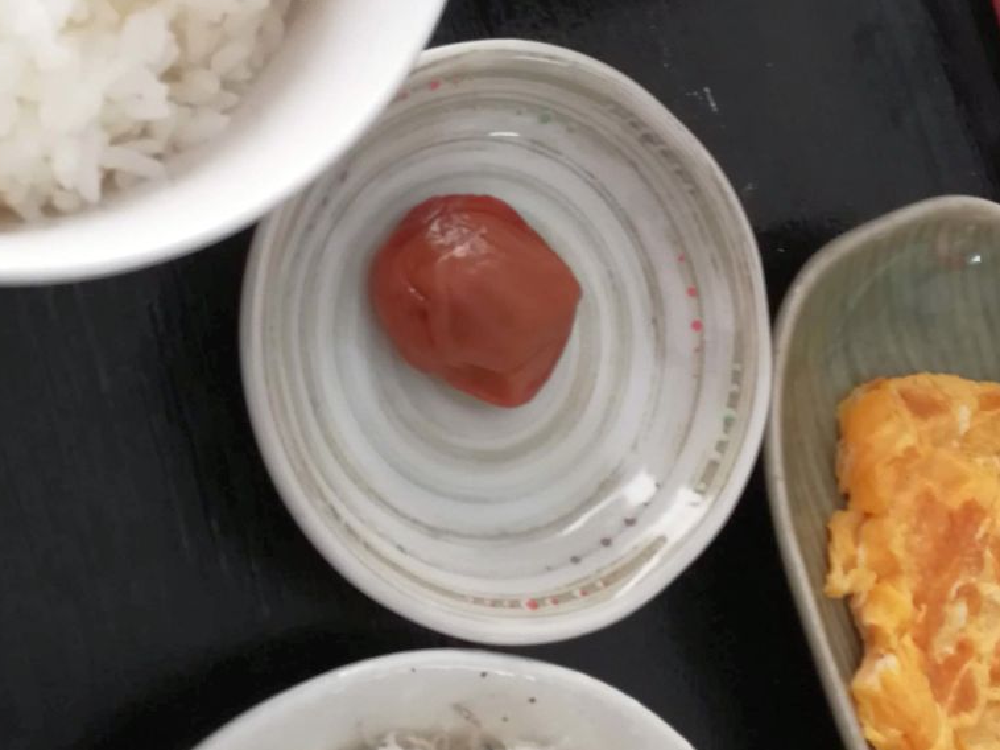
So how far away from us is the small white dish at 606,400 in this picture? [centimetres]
The camera is 34.9 centimetres from the small white dish at 606,400.
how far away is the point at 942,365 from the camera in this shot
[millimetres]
Its depth is about 378 millimetres.
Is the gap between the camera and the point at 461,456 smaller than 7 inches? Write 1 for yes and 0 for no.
0
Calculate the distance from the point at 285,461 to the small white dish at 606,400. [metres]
Just about 0.066 metres.
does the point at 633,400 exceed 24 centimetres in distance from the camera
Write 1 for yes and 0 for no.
1
